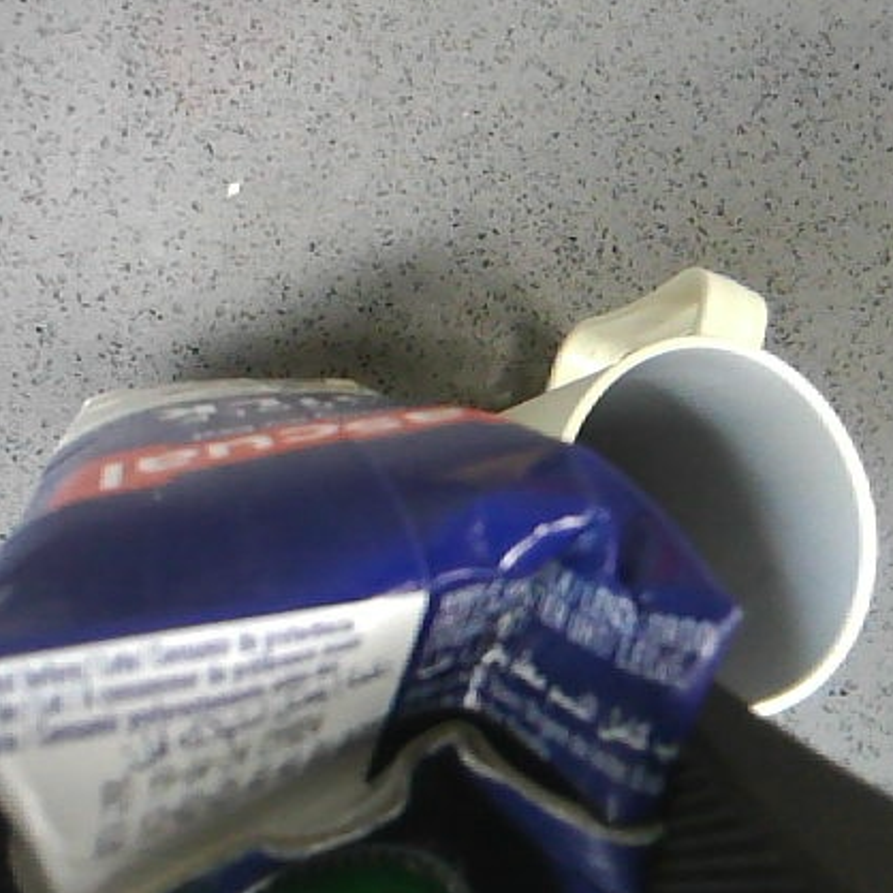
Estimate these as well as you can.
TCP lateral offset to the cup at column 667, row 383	Right 8.4 cm.
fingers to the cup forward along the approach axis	14.8 cm.
